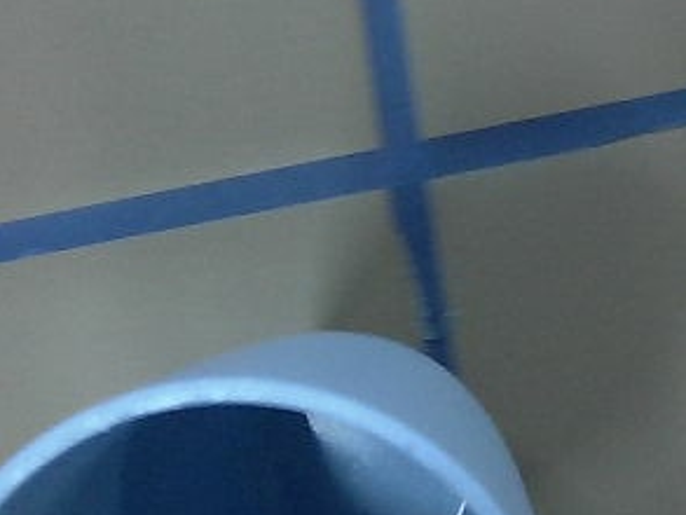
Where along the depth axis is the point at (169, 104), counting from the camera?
About 26.3 centimeters.
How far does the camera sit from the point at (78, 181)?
About 26.8 centimeters.
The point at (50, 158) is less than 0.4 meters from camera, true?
Yes.
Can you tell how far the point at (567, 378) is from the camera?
About 25.0 centimeters.
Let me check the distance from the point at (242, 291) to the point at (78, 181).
About 4.8 centimeters.
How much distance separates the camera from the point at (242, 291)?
About 26.3 centimeters.
